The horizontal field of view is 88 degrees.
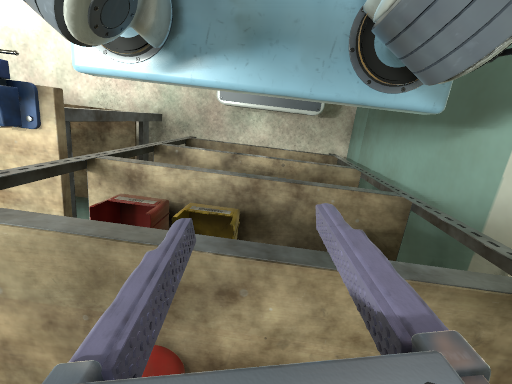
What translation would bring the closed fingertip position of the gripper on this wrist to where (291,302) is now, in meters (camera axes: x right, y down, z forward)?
(0.043, 0.110, 0.144)

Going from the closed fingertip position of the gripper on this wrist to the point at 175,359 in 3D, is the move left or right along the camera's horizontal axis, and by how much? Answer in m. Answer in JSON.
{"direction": "left", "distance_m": 0.101}

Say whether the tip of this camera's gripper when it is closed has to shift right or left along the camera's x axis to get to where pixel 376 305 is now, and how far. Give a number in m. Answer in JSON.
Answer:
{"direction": "right", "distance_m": 0.039}

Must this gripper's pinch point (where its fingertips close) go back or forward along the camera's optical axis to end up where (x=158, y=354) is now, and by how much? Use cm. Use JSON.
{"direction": "forward", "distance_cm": 15.8}

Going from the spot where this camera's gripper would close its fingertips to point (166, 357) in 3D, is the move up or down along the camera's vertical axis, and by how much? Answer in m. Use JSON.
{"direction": "down", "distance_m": 0.185}

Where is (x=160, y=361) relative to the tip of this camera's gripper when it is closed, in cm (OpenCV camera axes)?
(-11.5, 18.5, 15.1)

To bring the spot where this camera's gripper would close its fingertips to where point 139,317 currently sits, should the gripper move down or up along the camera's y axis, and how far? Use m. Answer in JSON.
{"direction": "down", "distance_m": 0.022}

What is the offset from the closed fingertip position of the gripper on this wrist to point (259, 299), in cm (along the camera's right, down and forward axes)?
(0.5, 10.8, 14.5)

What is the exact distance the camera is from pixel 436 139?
752mm

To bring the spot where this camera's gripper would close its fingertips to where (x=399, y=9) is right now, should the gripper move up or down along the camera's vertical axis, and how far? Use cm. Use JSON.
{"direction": "up", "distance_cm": 17.6}

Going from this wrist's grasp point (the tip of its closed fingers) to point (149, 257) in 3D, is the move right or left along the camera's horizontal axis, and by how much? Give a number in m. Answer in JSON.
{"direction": "left", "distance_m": 0.049}

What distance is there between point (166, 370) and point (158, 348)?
0.029 metres

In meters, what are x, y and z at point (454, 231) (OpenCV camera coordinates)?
(0.405, 0.081, 0.538)

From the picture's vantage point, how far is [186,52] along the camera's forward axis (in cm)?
36.7

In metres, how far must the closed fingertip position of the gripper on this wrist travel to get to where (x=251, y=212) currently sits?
0.569

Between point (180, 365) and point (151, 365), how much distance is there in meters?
0.041

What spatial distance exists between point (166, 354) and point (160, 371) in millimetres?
22

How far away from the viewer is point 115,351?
0.076m

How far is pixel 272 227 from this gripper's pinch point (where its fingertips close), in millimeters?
583

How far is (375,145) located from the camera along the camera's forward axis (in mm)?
1186
